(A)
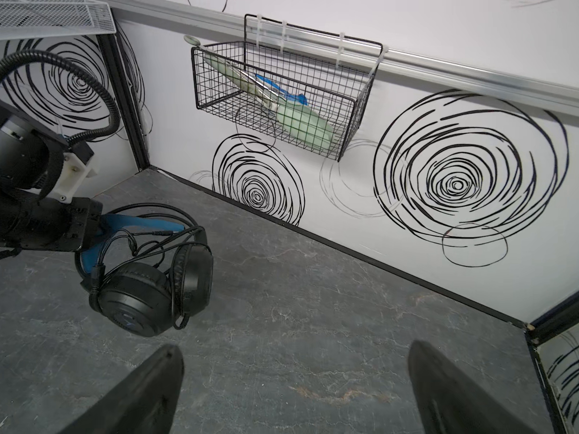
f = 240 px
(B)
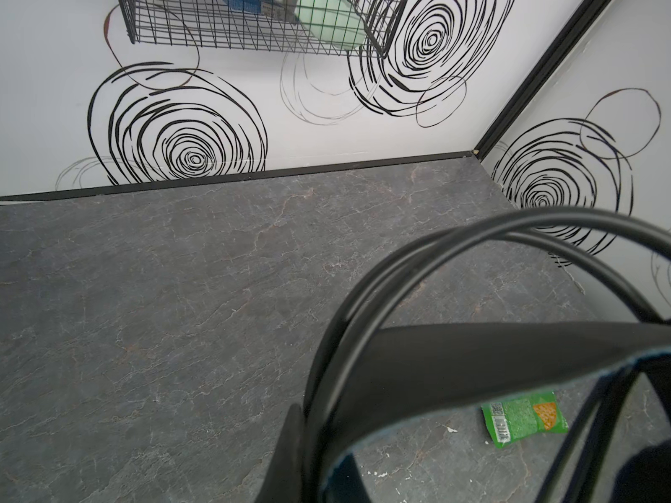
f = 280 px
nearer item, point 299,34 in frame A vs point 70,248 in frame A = point 70,248 in frame A
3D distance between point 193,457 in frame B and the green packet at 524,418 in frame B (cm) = 46.9
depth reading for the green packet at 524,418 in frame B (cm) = 43.5
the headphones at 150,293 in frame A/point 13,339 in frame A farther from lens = point 13,339 in frame A
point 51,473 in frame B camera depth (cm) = 29.8
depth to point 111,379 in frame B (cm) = 35.7
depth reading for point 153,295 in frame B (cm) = 42.3
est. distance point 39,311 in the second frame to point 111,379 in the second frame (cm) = 15.1
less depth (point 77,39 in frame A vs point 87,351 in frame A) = point 87,351 in frame A
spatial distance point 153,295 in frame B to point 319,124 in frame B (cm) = 44.6
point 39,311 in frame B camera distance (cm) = 37.4
